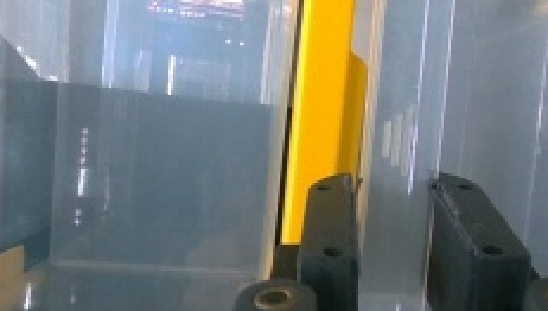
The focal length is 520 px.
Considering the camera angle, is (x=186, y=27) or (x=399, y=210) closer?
(x=399, y=210)

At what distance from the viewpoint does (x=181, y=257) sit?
18.4 cm

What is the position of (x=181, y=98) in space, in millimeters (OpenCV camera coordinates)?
(-30, -19, 177)

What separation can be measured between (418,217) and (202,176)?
10.4 centimetres

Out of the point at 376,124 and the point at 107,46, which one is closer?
the point at 376,124

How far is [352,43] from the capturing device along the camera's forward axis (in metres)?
0.122

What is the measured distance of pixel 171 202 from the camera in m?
0.180

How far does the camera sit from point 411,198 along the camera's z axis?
0.295ft

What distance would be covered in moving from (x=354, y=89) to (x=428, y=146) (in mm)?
37

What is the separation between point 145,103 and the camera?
0.177 meters

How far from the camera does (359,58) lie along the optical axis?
0.123m

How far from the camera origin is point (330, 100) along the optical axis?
0.399ft

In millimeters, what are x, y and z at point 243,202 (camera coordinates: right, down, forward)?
(-10, 17, 185)

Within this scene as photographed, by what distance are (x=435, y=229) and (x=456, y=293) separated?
1.5cm

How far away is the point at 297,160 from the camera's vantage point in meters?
0.123

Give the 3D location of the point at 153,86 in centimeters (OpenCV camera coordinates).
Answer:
(-3.9, -2.2, 17.7)

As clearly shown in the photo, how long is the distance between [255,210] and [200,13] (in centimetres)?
6.9

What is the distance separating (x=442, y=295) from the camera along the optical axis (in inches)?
3.15

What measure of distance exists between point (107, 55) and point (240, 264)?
3.27 inches

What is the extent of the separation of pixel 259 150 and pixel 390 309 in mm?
105
